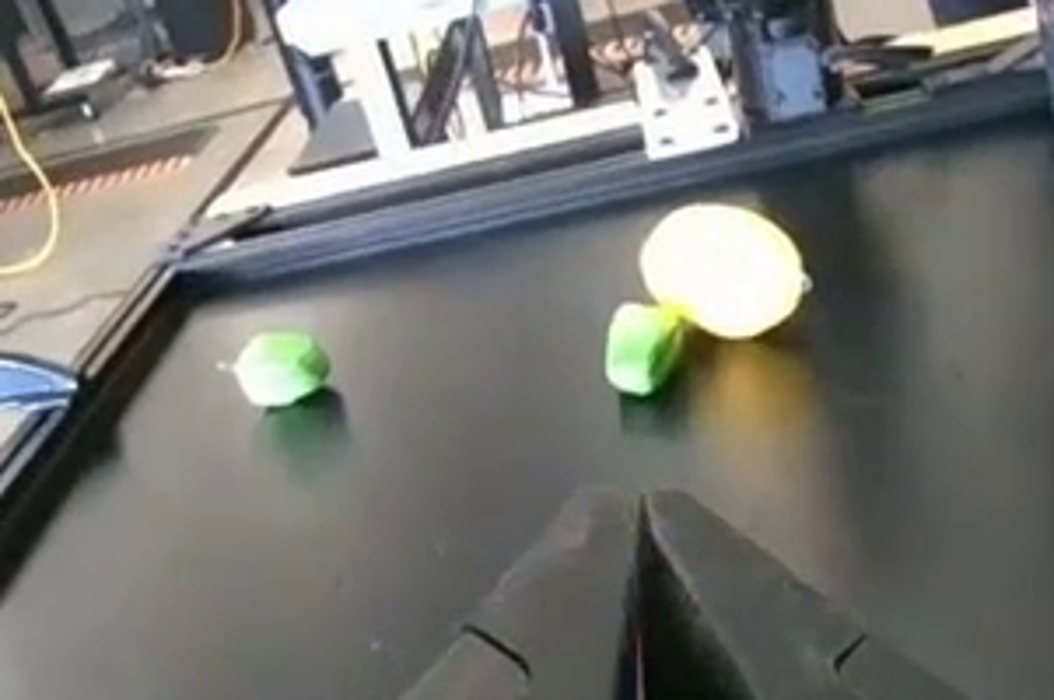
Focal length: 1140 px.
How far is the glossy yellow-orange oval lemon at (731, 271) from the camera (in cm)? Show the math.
Real size ≈ 6.1 cm
Edges: (661, 228), (792, 309)
Size in the image = √((792 − 661)² + (309 − 228)²) = 154 px
Distance = focal length × real size / size in the image = 1140 × 6.1 / 154 = 45.2 cm
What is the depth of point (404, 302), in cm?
57.1
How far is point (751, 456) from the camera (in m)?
0.383
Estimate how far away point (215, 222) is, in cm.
69.9
